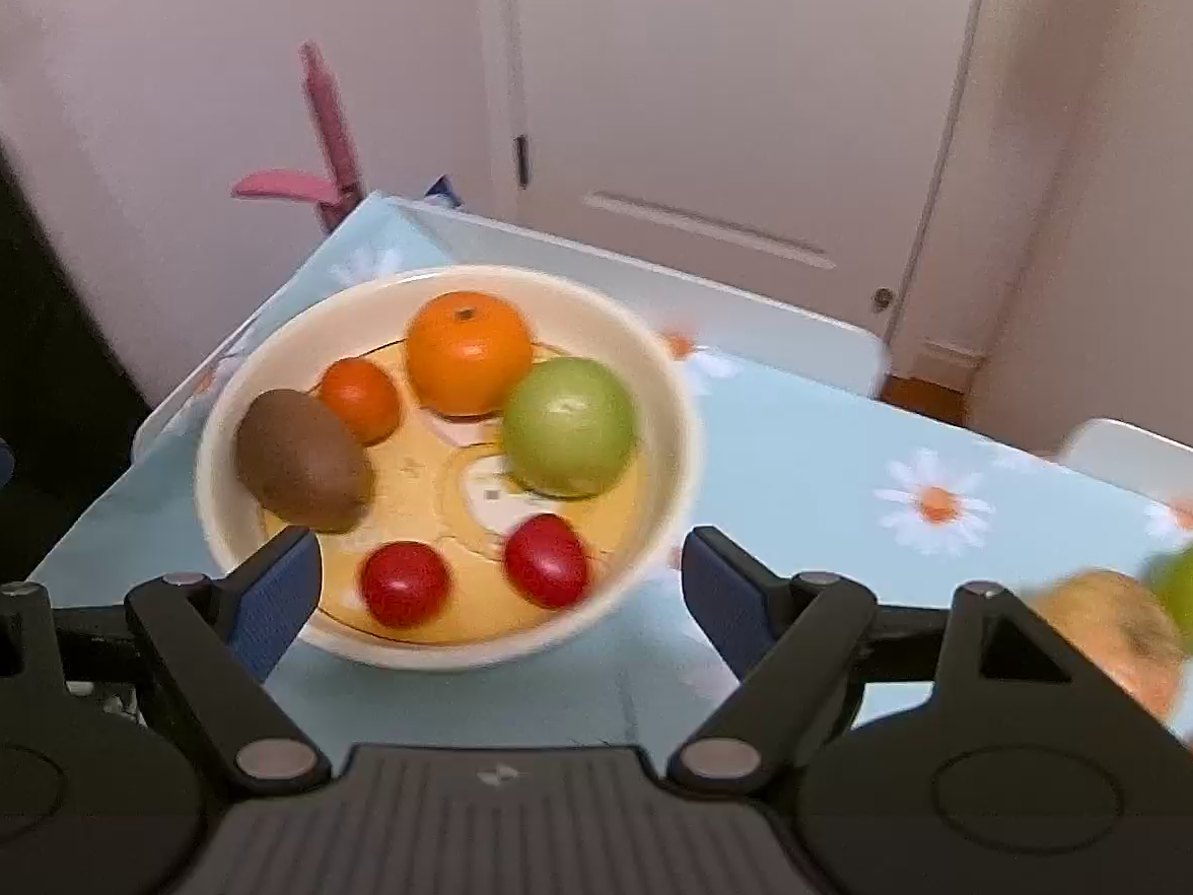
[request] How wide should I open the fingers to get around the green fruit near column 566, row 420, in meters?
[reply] roughly 0.05 m
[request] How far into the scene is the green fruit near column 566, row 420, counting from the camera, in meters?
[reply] Approximately 0.27 m.
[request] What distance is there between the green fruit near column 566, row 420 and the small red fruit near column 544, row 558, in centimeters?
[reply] Roughly 5 cm in a straight line.
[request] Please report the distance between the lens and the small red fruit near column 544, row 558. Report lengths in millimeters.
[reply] Around 252 mm.
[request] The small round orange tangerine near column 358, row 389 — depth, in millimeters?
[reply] Somewhere near 308 mm.
